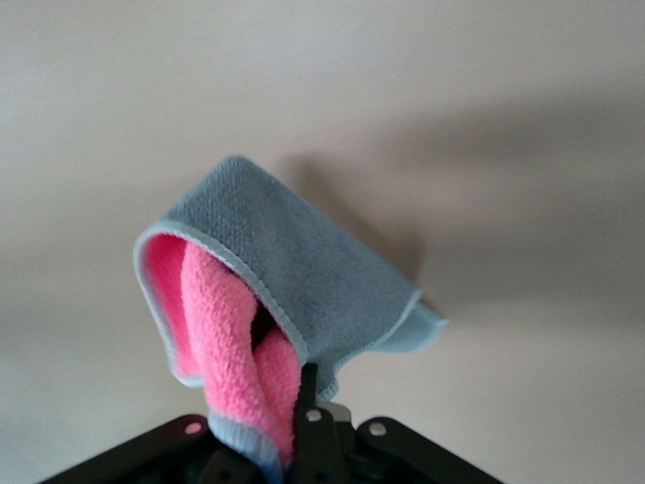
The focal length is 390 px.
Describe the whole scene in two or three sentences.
A two-sided cloth, blue-grey and bright pink, hangs folded over at the black gripper at the bottom of the view. Behind it is a plain, pale beige-grey surface with soft shadows to the right of the cloth.
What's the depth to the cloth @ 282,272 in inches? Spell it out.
Six inches
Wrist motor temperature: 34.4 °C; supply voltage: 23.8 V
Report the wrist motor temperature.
The wrist motor temperature is 34.4 °C.
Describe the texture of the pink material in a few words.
Soft, fluffy, terry-like pile
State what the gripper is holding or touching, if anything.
The gripper is holding a cloth that is blue-grey on one side and pink on the other.
